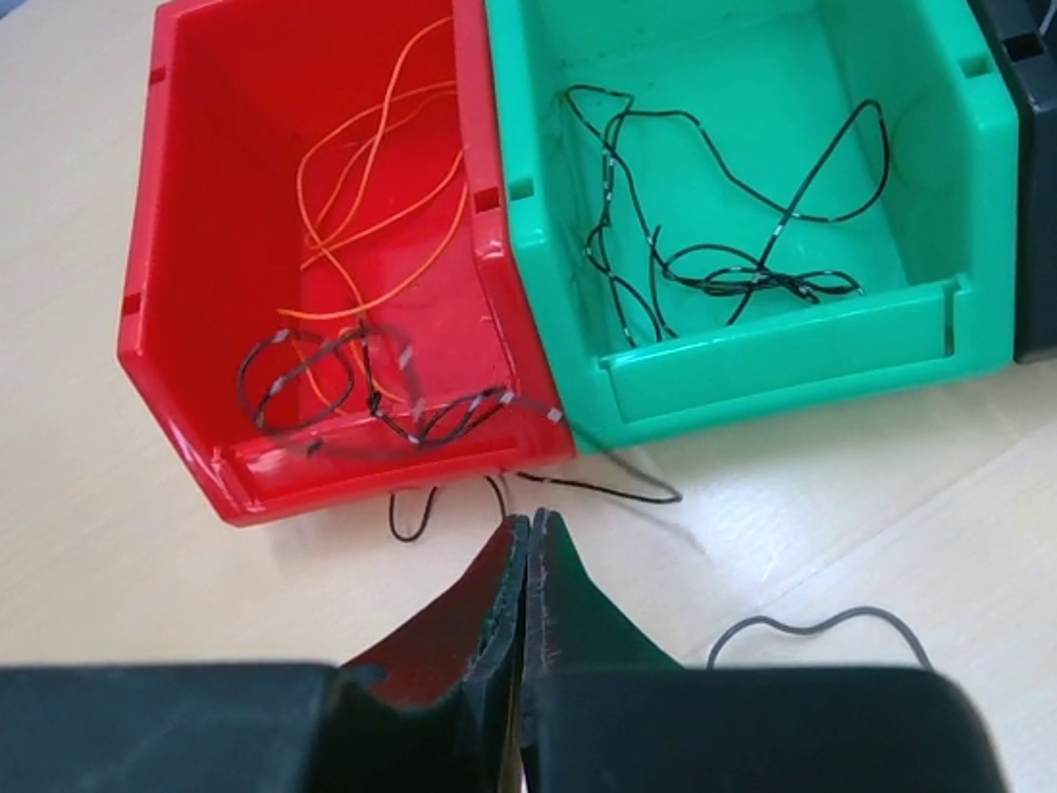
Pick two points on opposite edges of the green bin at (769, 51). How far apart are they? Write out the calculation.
Actual span ≈ 11.9 cm
Edges: (510, 210), (1015, 155)
Span in pixels = √((1015 − 510)² + (210 − 155)²) = 508 px
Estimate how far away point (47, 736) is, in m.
0.032
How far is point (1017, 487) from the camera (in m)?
0.214
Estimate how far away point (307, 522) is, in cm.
27.4
